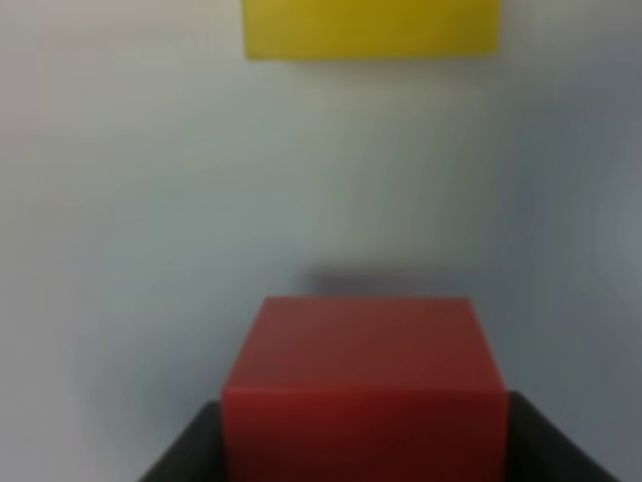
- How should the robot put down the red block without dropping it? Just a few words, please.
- Lower it gently, then release.
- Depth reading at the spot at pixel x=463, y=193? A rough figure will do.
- 0.15 m
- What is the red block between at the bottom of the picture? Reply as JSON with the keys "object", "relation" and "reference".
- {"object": "red block", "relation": "between", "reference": "dark gripper fingers"}
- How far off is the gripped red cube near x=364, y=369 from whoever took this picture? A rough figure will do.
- 0.11 m
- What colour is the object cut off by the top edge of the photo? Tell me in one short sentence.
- It is yellow.
